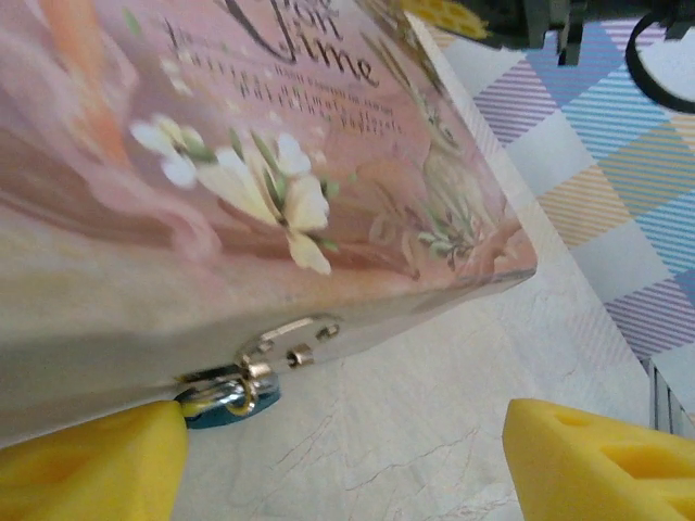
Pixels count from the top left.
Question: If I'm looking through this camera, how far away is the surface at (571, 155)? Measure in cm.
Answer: ~57.8 centimetres

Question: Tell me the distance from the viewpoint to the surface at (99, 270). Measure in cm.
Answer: ~4.8 centimetres

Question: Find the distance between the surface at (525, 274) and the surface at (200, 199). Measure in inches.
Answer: ~4.5 inches

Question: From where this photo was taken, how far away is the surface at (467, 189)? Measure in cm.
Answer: ~13.9 centimetres

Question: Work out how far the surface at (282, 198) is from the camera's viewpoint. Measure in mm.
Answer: ~76 millimetres

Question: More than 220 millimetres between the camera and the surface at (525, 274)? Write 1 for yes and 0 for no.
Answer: 0

